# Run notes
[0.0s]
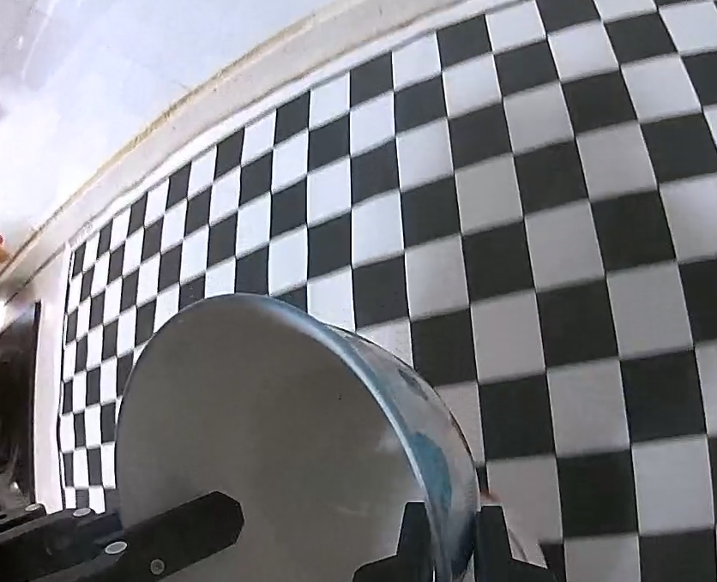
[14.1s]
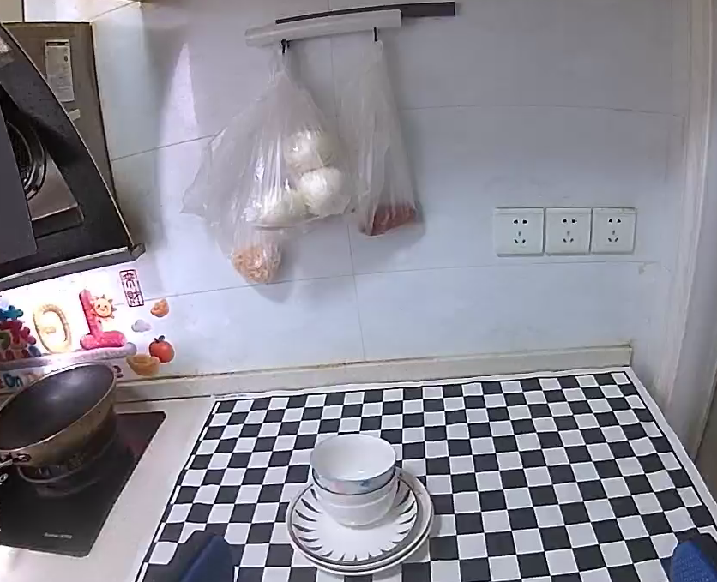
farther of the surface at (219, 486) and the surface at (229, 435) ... the surface at (229, 435)
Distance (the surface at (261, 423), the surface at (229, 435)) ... 6.7 cm
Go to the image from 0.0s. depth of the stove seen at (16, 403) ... 69.7 cm
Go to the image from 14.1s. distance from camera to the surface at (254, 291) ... 103.8 cm
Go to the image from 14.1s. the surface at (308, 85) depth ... 85.3 cm
